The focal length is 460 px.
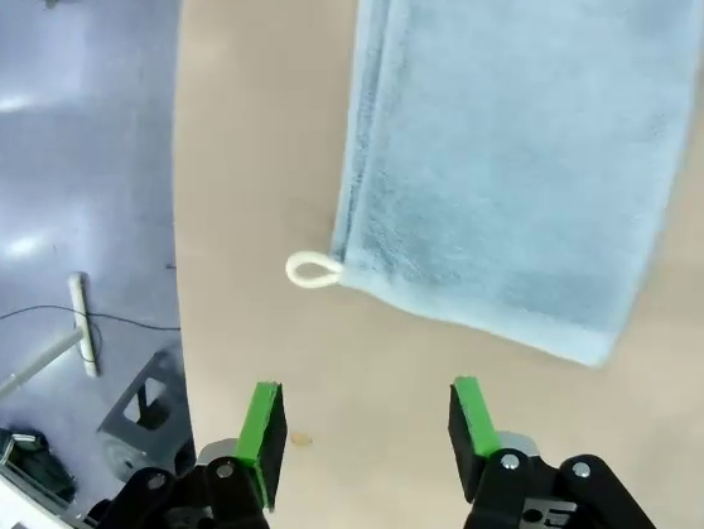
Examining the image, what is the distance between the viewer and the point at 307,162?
25.0cm

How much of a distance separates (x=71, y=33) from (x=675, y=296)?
174.8 cm

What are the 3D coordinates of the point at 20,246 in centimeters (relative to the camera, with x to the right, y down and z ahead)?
(-149.4, -9.3, 168.5)

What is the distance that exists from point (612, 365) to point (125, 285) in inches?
64.98

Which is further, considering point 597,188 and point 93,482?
point 93,482

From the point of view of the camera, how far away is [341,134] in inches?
9.38

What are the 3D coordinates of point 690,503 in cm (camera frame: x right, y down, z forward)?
(27.7, 19.4, 26.4)

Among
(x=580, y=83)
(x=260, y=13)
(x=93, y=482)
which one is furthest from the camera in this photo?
(x=93, y=482)

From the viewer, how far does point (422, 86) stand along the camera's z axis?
216mm

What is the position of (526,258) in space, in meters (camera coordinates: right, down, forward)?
(0.094, -0.004, 0.236)

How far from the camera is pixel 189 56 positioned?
243 millimetres

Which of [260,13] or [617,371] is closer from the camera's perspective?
[260,13]

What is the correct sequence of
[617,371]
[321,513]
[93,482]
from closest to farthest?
[617,371], [321,513], [93,482]

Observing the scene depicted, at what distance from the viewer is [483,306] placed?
0.831 ft

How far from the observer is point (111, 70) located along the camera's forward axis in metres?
1.244

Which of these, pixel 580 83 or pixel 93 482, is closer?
pixel 580 83

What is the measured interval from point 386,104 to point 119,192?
1438 mm

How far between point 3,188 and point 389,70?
211.1 cm

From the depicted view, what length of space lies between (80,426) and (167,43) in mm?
2001

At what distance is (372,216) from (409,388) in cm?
11.6

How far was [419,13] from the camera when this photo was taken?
0.662ft

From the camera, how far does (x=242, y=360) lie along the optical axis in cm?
32.0

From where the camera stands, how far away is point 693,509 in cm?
26.5
